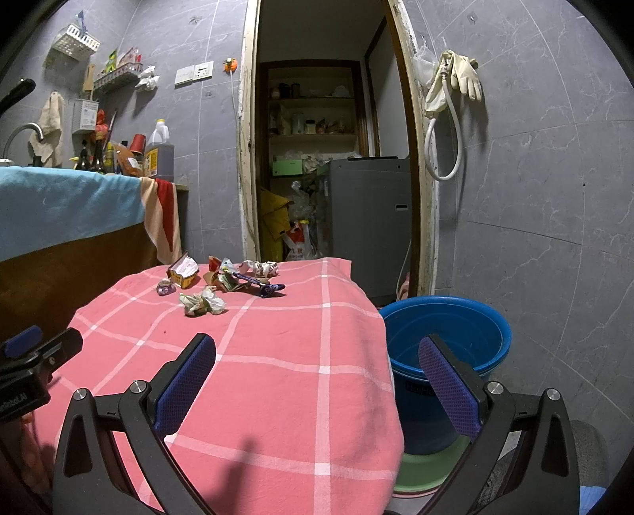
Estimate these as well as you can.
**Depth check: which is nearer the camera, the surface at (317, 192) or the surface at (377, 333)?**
the surface at (377, 333)

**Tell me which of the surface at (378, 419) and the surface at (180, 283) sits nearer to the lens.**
the surface at (378, 419)

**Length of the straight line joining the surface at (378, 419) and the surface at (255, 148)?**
0.960 m

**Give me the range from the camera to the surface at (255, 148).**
0.871 m

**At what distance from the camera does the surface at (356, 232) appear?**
1.252 m

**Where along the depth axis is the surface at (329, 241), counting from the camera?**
1.341 m

